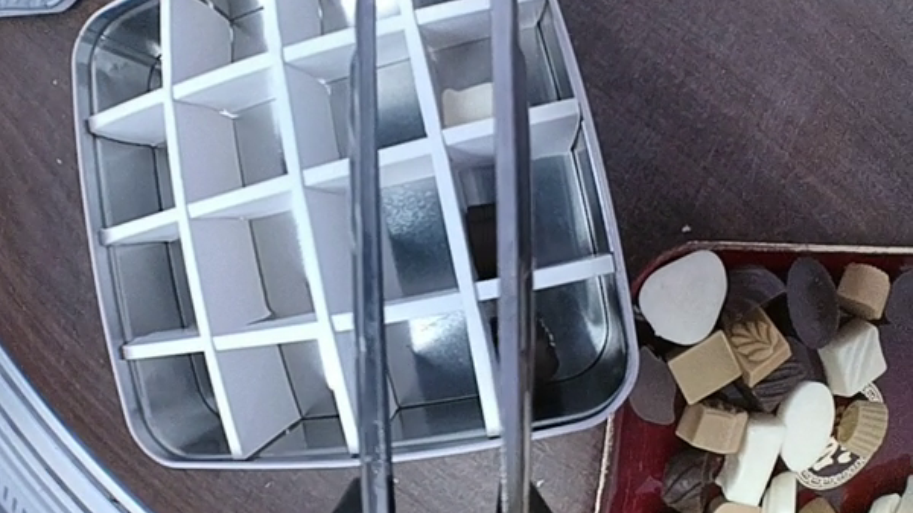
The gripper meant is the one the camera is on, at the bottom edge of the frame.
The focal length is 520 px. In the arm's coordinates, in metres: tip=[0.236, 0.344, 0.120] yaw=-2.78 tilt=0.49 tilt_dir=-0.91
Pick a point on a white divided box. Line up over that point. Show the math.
White divided box: pixel (238, 127)
Where the gripper would land: (472, 410)
Error right in the image ≈ -0.098 m
Error up in the image ≈ 0.102 m
Image right, in the arm's axes = (cos(yaw), sin(yaw)) = (cos(-2.78), sin(-2.78)) = (-0.935, -0.354)
Image up, in the arm's axes = (-sin(yaw), cos(yaw)) = (0.354, -0.935)
Move = error right * image right + error up * image up = -0.098 * (-0.935, -0.354) + 0.102 * (0.354, -0.935) = (0.128, -0.061) m
Goal = tip + move = (0.236, 0.344) + (0.128, -0.061) = (0.364, 0.283) m
Length of the move = sqrt(0.128^2 + (-0.061)^2) = 0.142 m
Lined up before the move (within 0.02 m)? 0.142 >= 0.02, so no
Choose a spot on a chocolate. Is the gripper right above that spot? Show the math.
Chocolate: pixel (813, 297)
Where the gripper would land: (472, 410)
Error right in the image ≈ 0.131 m
Error up in the image ≈ 0.026 m
Image right, in the arm's axes = (cos(yaw), sin(yaw)) = (cos(-2.78), sin(-2.78)) = (-0.935, -0.354)
Image up, in the arm's axes = (-sin(yaw), cos(yaw)) = (0.354, -0.935)
Move = error right * image right + error up * image up = 0.131 * (-0.935, -0.354) + 0.026 * (0.354, -0.935) = (-0.113, -0.071) m
Goal = tip + move = (0.236, 0.344) + (-0.113, -0.071) = (0.123, 0.273) m
Length of the move = sqrt((-0.113)^2 + (-0.071)^2) = 0.133 m
Lined up (within 0.02 m)? 0.133 >= 0.02, so no
